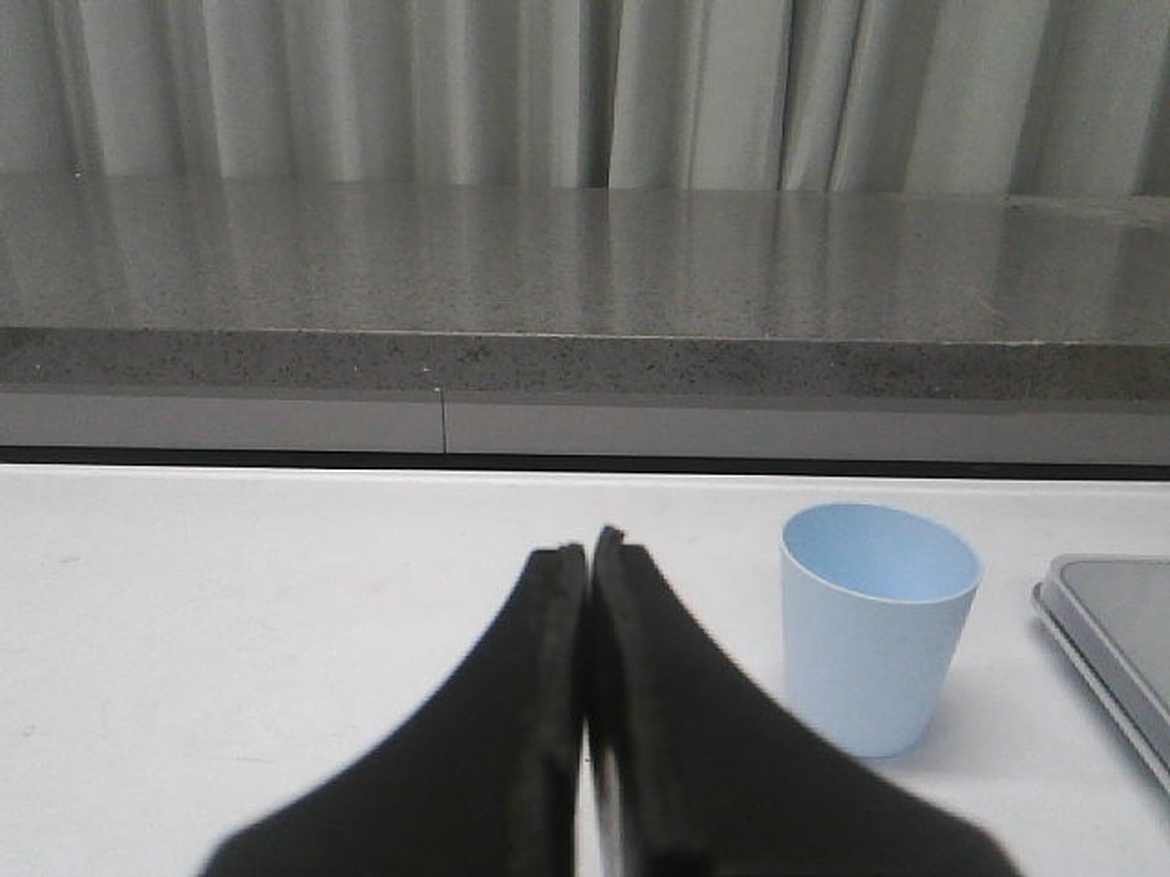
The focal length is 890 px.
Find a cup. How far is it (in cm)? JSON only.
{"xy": [874, 627], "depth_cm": 33.4}
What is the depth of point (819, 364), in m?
0.56
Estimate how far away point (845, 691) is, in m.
0.35
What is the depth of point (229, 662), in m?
0.41
